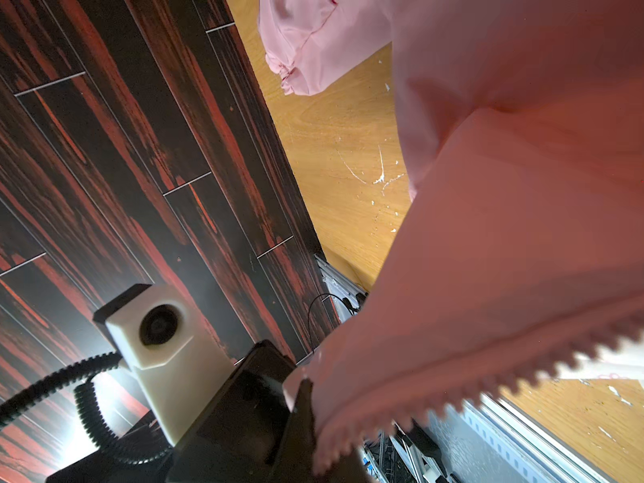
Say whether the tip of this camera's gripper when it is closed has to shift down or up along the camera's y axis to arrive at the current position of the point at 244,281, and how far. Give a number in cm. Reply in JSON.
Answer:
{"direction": "down", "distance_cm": 4.9}

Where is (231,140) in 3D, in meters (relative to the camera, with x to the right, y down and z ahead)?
(-0.205, -0.214, 0.602)

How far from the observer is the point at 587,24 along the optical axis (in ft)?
0.39

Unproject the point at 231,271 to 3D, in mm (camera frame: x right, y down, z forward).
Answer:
(-229, 70, 676)

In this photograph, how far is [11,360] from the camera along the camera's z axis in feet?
1.69

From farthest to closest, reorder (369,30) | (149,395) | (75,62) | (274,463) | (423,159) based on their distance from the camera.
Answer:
(75,62) → (369,30) → (423,159) → (149,395) → (274,463)

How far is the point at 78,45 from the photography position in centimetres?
45.2

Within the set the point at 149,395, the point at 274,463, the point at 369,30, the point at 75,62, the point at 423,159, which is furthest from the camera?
the point at 75,62

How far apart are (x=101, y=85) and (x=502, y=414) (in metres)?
0.80

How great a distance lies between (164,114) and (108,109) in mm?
91

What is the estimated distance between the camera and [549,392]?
0.878ft

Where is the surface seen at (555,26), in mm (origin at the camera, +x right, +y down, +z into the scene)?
(108, -93, 127)

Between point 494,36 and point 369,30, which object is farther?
point 369,30

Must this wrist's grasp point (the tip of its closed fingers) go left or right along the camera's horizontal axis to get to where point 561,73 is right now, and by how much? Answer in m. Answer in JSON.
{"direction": "right", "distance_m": 0.120}

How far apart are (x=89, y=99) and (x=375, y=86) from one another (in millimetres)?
525

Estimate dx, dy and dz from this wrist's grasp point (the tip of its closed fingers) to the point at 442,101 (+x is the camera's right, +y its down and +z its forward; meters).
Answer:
(0.083, -0.136, 0.085)

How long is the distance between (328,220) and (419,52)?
0.40m

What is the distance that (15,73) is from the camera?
426 millimetres

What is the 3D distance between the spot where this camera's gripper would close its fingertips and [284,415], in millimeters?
54

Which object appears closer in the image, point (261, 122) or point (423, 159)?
point (423, 159)

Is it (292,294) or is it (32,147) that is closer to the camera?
(32,147)

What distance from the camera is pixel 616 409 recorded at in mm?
217

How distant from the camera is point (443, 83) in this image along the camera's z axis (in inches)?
6.82

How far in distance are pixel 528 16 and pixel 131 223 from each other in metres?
0.66

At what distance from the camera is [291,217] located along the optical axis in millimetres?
716

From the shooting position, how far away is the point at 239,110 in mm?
593

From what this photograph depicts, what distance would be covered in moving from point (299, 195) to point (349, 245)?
0.805ft
